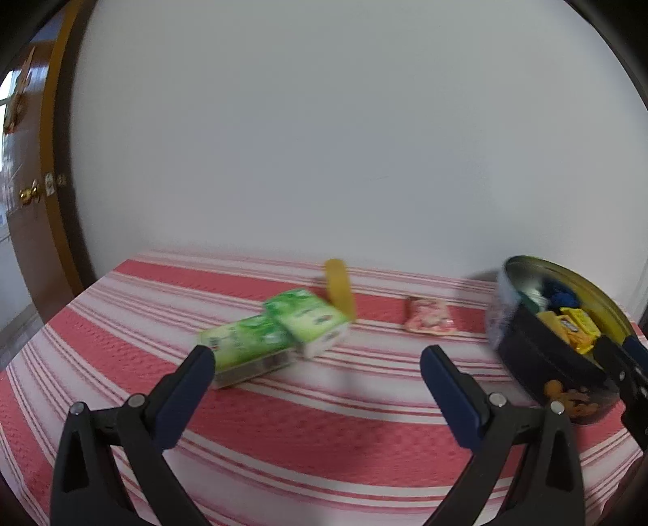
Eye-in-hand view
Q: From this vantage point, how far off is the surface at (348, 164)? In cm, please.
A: 30.8 centimeters.
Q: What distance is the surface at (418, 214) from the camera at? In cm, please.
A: 32.0 centimeters.
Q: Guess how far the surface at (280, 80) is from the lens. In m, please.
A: 0.261 meters.
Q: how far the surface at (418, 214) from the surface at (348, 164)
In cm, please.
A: 11.9 centimeters.
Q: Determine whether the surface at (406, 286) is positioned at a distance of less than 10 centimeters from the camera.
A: No.
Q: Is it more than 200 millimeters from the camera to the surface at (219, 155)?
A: Yes.
